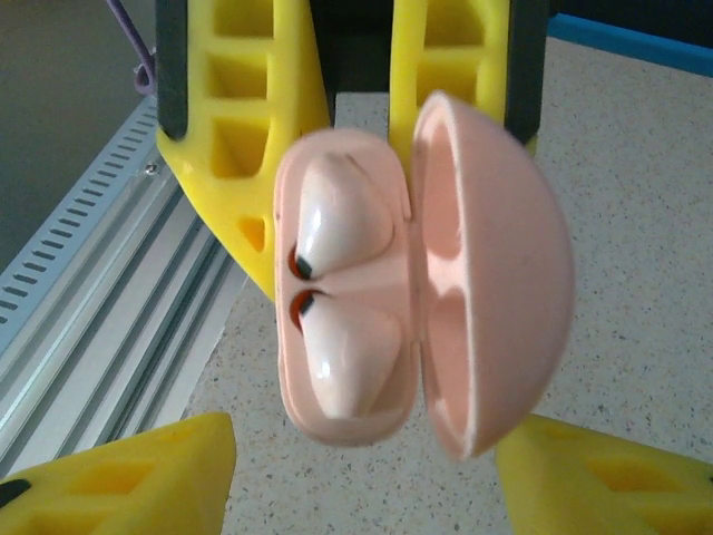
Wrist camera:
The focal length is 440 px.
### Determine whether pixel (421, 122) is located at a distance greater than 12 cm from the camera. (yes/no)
No

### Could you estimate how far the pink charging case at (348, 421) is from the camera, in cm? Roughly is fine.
6 cm

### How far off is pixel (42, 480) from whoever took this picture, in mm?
63 mm

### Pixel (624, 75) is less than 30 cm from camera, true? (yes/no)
No

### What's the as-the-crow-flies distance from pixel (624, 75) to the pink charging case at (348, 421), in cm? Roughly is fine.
62 cm

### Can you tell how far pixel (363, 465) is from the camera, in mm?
280 mm

